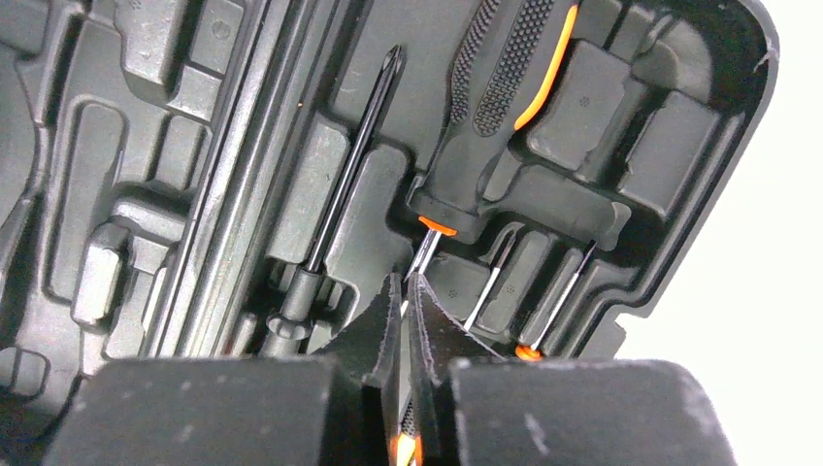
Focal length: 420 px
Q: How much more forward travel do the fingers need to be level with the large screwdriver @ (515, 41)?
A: approximately 3.9 centimeters
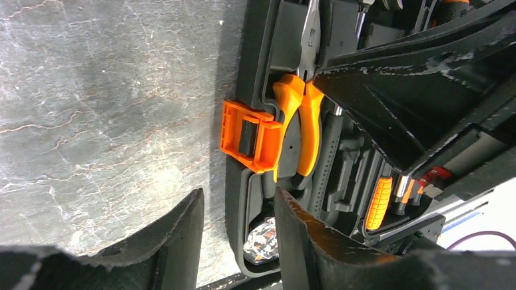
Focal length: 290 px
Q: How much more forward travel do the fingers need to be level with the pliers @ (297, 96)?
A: approximately 7.6 centimeters
